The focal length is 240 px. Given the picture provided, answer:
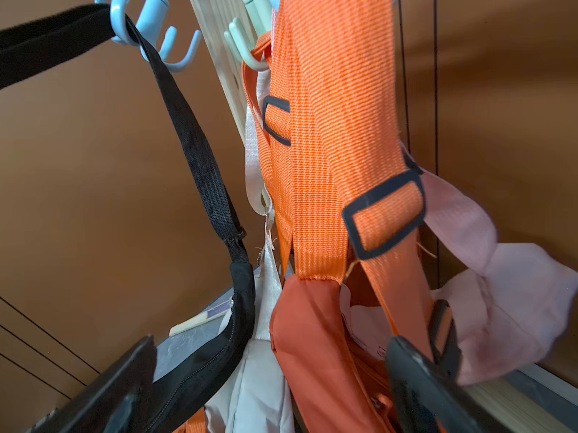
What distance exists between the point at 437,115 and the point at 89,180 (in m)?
0.594

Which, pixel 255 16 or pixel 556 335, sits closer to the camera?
pixel 255 16

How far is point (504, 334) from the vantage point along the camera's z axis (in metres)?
0.221

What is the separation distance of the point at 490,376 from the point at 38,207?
0.691 m

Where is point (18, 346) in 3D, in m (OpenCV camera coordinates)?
(-0.553, 0.248, 0.460)

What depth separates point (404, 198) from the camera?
0.397 ft

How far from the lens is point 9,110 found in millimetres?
364

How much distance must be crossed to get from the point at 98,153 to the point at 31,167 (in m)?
0.104

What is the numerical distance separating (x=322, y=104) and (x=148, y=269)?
1.987 feet

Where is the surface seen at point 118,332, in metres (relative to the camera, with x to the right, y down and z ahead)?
(-0.418, 0.263, 0.567)

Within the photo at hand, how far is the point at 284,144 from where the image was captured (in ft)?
0.638

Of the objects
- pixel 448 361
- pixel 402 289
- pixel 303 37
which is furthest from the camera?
pixel 448 361

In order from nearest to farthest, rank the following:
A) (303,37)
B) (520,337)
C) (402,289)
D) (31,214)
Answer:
1. (303,37)
2. (402,289)
3. (520,337)
4. (31,214)

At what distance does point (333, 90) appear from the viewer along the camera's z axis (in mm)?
105

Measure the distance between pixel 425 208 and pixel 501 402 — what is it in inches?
13.44

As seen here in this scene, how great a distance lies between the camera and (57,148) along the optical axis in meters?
0.412

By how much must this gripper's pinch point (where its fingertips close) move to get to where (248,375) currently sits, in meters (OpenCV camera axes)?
(-0.041, 0.119, 0.180)

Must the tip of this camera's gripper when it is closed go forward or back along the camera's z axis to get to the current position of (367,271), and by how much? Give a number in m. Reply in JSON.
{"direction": "forward", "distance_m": 0.032}

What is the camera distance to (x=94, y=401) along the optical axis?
0.061m

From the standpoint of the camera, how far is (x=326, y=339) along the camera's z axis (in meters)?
0.201

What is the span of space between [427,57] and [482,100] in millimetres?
71

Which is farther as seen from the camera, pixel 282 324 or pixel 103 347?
pixel 103 347

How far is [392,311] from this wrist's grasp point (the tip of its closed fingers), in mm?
76

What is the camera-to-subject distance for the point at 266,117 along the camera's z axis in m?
0.192

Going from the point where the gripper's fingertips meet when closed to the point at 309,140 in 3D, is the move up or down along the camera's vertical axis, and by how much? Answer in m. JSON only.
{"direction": "up", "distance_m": 0.090}

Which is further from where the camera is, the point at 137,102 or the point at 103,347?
the point at 103,347

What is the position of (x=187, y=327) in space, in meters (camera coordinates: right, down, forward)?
(-0.255, 0.257, 0.592)
